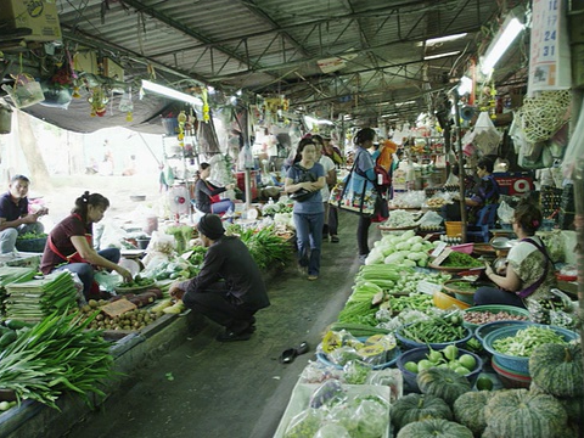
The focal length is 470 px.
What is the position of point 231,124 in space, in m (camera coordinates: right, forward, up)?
(-1.44, 11.59, 2.28)

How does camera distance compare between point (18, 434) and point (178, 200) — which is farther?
point (178, 200)

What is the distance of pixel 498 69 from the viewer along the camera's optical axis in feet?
30.2

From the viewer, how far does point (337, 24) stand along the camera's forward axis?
8322 mm

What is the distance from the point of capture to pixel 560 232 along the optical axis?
208 inches

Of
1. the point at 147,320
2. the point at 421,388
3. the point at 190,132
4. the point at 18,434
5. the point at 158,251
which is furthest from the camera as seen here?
the point at 190,132

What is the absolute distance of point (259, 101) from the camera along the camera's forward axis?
12.0 metres

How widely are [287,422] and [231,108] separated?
9.23 meters

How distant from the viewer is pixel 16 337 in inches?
154

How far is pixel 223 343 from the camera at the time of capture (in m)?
5.24

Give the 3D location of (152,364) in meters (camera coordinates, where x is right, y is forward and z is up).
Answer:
(-1.35, 4.75, -1.42)

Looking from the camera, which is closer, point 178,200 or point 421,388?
point 421,388

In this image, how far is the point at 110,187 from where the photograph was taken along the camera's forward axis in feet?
79.8

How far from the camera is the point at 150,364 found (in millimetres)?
4734

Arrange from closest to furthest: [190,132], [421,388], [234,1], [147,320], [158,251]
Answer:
1. [421,388]
2. [147,320]
3. [234,1]
4. [158,251]
5. [190,132]

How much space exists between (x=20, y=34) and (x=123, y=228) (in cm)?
686

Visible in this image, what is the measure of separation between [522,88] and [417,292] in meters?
10.2

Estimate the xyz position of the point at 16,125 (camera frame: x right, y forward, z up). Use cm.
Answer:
(-1032, 1866, 350)

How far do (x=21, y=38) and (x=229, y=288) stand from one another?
299cm

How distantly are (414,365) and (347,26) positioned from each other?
6470mm

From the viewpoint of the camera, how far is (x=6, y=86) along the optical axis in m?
4.79

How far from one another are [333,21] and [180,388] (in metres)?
6.25
